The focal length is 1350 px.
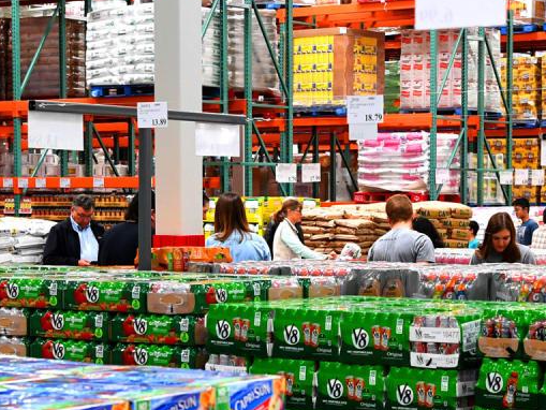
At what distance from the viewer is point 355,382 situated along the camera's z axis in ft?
17.6

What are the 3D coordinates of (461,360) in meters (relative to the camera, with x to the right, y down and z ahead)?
(0.73, 0.60, 5.18)

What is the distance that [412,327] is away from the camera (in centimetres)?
520

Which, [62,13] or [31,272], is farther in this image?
[62,13]

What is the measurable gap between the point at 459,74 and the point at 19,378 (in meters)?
12.3

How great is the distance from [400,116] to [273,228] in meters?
3.41

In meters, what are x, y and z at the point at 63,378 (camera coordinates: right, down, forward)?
(-0.52, 0.43, 3.44)

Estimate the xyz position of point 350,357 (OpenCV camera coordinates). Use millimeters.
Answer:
(309, 611, 5382)

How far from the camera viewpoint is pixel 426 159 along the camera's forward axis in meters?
15.0

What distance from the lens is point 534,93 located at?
16008mm

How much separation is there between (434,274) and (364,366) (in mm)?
1606

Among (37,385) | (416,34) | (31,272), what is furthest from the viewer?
(416,34)

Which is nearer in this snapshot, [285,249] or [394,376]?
[394,376]

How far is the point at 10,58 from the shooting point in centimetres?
1478

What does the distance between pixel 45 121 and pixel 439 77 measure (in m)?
8.38

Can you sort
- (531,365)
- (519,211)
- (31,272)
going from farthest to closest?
(519,211)
(31,272)
(531,365)

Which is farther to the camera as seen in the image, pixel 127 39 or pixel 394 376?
pixel 127 39

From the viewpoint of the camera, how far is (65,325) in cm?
629

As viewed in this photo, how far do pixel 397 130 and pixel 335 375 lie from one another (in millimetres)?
10840

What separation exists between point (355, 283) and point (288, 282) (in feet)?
2.75

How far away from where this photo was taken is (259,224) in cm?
1347

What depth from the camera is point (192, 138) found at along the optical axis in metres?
9.45

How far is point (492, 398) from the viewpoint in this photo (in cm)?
511
